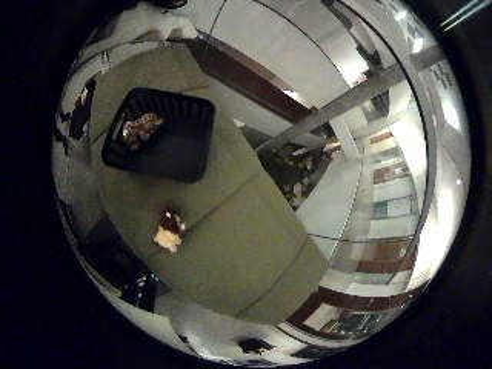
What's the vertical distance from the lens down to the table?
50.9 centimetres.
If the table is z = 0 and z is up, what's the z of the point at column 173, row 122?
1.6 centimetres.
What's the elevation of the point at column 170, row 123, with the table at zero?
1.6 centimetres.
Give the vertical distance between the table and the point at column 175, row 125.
1.5 centimetres.
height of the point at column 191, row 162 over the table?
1.5 centimetres.
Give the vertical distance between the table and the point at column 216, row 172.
0.0 centimetres.
